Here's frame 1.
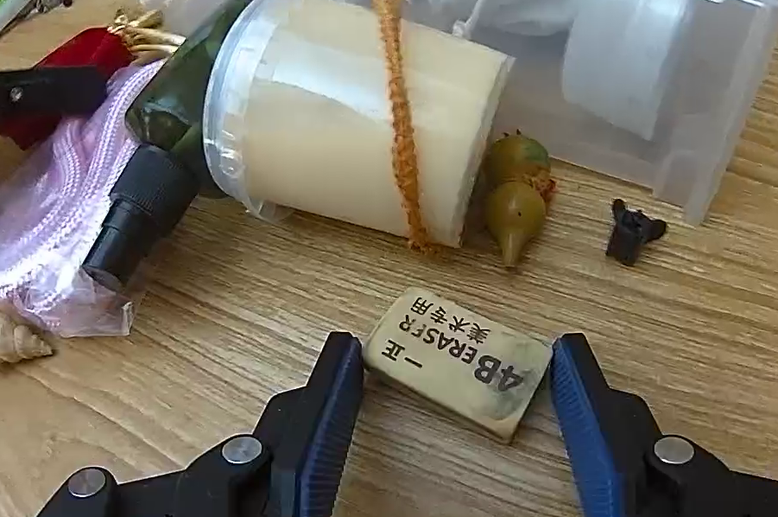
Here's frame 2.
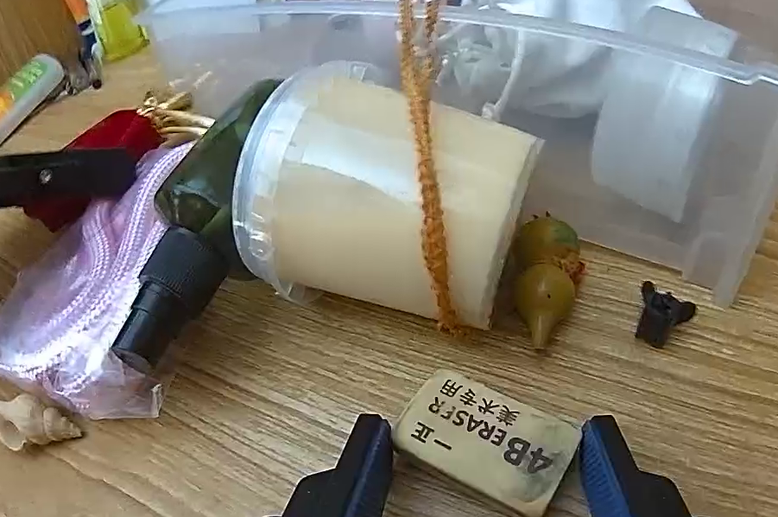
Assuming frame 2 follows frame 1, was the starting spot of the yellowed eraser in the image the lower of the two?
no
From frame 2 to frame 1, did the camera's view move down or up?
down
